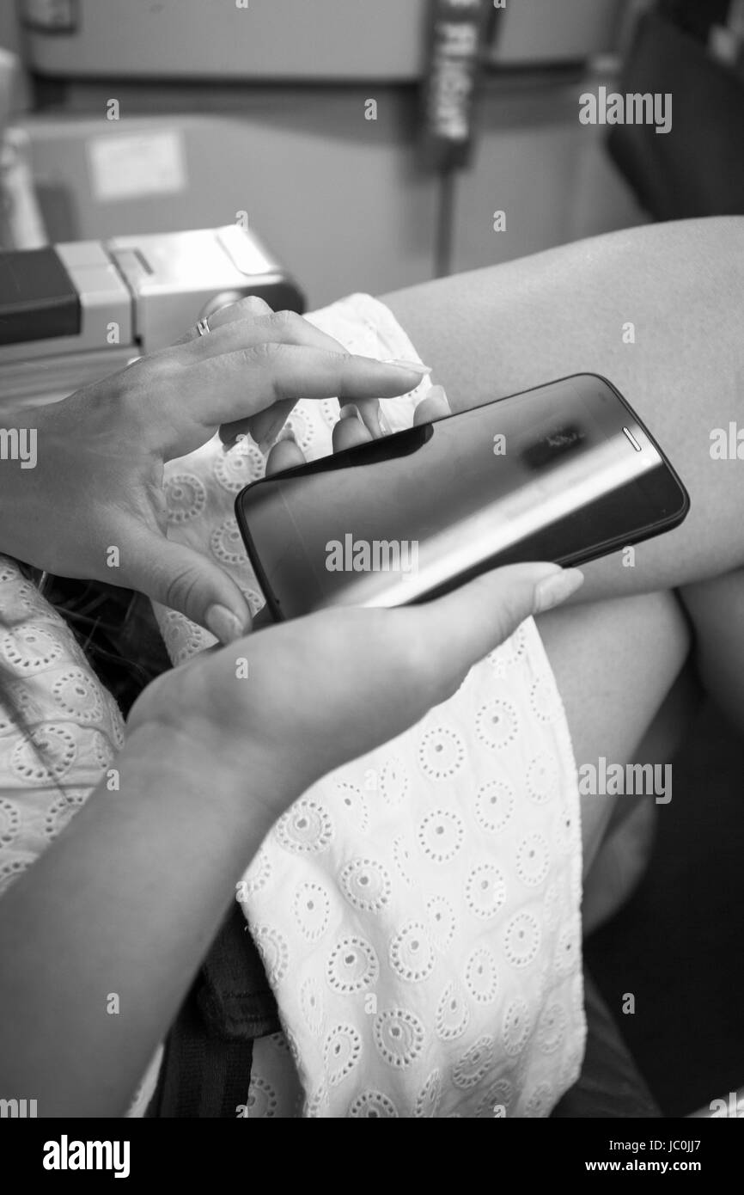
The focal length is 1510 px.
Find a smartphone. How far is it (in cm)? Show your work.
Position in the image: (461, 499)
Endpoints: (250, 554), (661, 453)
Span in the image = sqrt((661 - 250)^2 + (554 - 453)^2) = 423 px
Physical span: about 13.3 cm
Depth = focal length * physical span / span in the image = 1510 * 13.3 / 423 = 47.5 cm
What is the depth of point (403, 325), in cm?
55.6
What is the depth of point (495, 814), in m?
0.485
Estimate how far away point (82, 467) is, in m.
0.479
